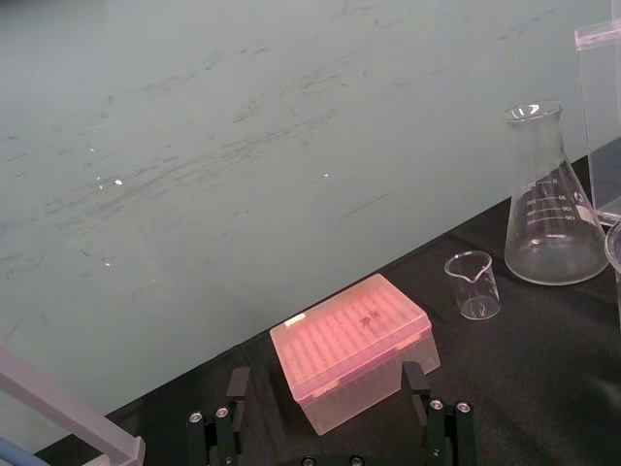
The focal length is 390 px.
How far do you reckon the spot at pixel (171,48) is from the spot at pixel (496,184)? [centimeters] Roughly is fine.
64 cm.

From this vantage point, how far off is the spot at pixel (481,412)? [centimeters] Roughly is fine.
26 cm.

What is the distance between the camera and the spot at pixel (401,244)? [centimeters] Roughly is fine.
75 cm.

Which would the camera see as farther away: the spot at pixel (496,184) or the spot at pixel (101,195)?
The spot at pixel (496,184).

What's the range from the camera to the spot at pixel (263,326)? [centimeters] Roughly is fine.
70 cm.

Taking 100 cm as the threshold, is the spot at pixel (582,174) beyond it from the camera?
Nope.

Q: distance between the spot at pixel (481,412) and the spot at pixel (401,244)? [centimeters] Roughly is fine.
50 cm.

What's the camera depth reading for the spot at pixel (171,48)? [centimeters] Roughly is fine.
53 cm.

